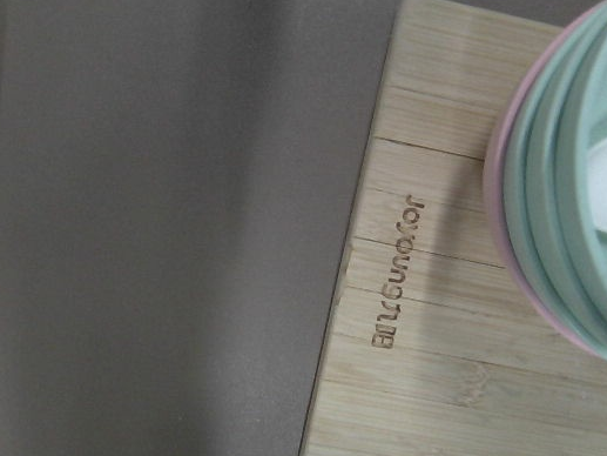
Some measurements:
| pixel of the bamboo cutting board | column 453, row 348 |
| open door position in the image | can't see any open door |
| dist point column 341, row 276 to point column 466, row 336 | 2.5 in |
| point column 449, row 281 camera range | 9.7 in |
